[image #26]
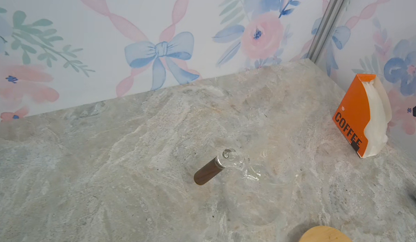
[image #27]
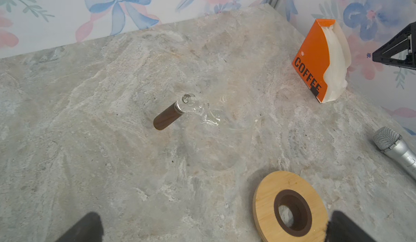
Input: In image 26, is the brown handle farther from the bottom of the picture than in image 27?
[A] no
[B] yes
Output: [A] no
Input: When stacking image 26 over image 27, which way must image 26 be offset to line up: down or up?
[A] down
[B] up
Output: [B] up
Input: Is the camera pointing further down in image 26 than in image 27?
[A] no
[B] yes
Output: [A] no
